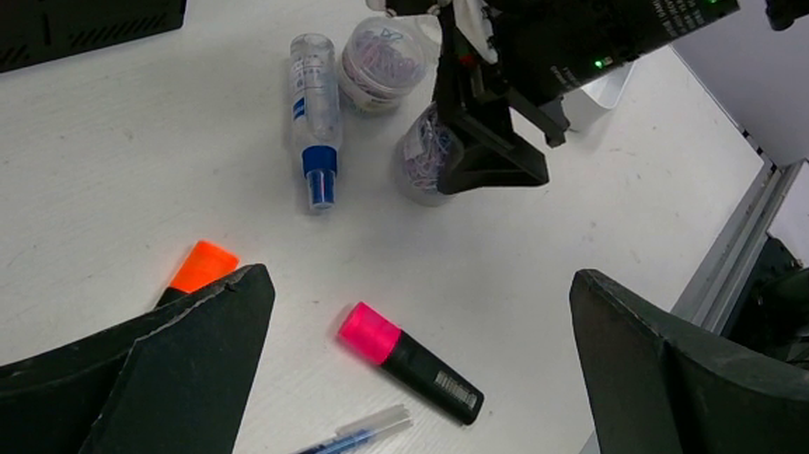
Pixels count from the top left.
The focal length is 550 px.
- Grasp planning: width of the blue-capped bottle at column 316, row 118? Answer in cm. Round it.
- 3 centimetres
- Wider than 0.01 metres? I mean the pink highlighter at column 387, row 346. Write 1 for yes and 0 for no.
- 1
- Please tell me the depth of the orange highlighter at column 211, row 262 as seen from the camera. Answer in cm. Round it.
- 31 centimetres
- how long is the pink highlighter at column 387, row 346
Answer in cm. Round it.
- 11 centimetres
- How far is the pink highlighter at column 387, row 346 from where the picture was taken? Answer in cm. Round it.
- 34 centimetres
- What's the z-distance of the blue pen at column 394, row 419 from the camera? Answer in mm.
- 335 millimetres
